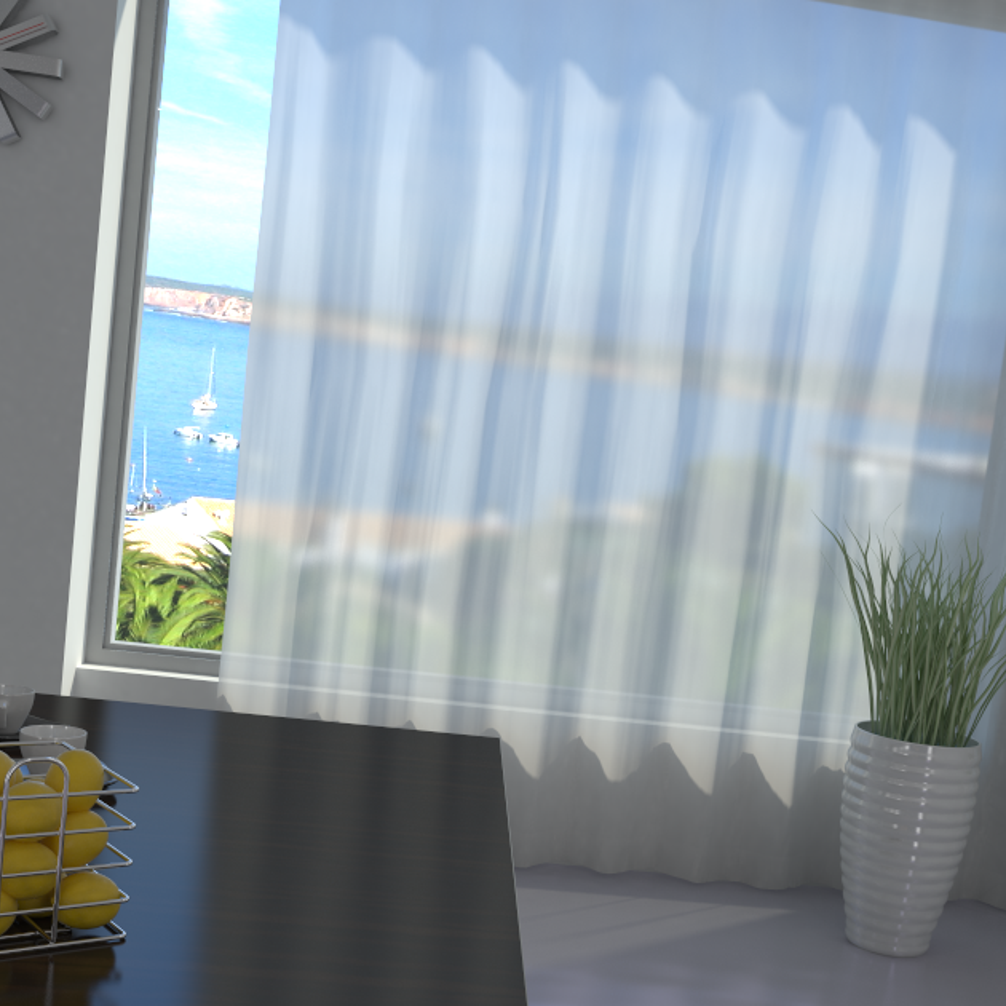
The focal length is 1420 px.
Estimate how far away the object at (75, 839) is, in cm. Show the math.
Edges: (61, 860), (104, 821)
True size ~ 5.3 cm
Size in pixels = sqrt((104 - 61)**2 + (860 - 821)**2) = 58 px
Distance from the camera = focal length * true size / size in pixels = 1420 * 5.3 / 58 = 129.8 cm
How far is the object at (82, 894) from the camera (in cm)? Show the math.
Edges: (58, 893), (120, 893)
True size ~ 5.7 cm
Size in pixels = 120 - 58 = 62 px
Distance from the camera = focal length * true size / size in pixels = 1420 * 5.7 / 62 = 130.5 cm
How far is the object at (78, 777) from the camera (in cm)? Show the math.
Edges: (73, 749), (73, 813)
True size ~ 5.9 cm
Size in pixels = 813 - 749 = 64 px
Distance from the camera = focal length * true size / size in pixels = 1420 * 5.9 / 64 = 130.9 cm
